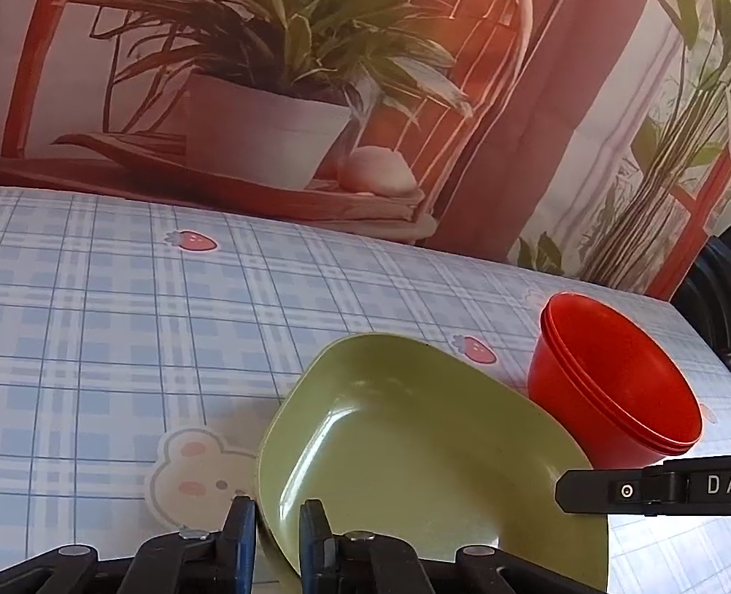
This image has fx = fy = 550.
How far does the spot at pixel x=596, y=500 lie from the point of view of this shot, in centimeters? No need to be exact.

20 cm

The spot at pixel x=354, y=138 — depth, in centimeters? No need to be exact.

48 cm

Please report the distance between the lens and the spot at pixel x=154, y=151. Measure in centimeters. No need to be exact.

42 cm

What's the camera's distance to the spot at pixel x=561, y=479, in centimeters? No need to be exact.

21 cm

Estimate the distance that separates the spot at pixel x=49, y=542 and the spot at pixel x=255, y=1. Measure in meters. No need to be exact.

0.38 m

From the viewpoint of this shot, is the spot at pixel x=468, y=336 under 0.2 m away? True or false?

false

